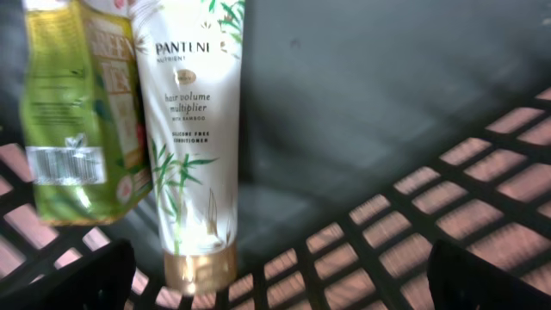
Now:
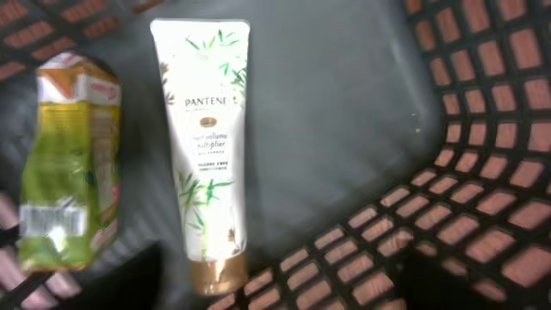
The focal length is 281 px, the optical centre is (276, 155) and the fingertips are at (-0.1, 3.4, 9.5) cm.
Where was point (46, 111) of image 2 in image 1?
[33, 21]
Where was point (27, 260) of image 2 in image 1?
[43, 212]
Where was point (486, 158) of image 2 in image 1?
out of view
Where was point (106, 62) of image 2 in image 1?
out of view
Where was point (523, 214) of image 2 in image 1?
out of view
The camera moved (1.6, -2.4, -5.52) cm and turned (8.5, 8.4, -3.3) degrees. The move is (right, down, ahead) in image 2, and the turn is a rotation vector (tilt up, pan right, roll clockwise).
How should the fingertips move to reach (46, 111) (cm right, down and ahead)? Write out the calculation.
Match in image 1: (33, 21)
Lens distortion: small
Without the rotation = (33, 21) rotated by (-8.5, -8.4, 3.3) degrees = (-21, 38)
Parallax in y = 38 - 111 = -73 px
Pixels from centre = 38 - 155 = -117 px
Depth = (focal length * move down - pixels from centre * move ahead) / parallax = (281 * (-2.4) - (-117) * (-5.52)) / (-73) = (-674.4 - 645.84) / (-73) = -1320.24 / (-73) = 18.1 cm
Right of the camera ~ -15.0 cm
Down from the camera ~ -2.9 cm
Offset = (right, down, depth) - fingertips = (-15.0, -2.9, 18.1) - (-0.1, 3.4, 9.5) = (-14.9, -6.3, 8.6) cm
Between the fingers? no
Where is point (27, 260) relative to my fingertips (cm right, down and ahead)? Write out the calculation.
Match in image 1: (43, 212)
Lens distortion: small
Without the rotation = (43, 212) rotated by (-8.5, -8.4, 3.3) degrees = (-55, 252)
Parallax in x = -55 - 27 = -82 px
Pixels from centre = -55 - 276 = -331 px
Depth = (focal length * move right - pixels from centre * move ahead) / parallax = (281 * 1.6 - (-331) * (-5.52)) / (-82) = (449.6 - 1827.12) / (-82) = -1377.52 / (-82) = 16.8 cm
Right of the camera ~ -15.1 cm
Down from the camera ~ 6.4 cm
Offset = (right, down, depth) - fingertips = (-15.1, 6.4, 16.8) - (-0.1, 3.4, 9.5) = (-15.0, 3.0, 7.3) cm
Between the fingers? no
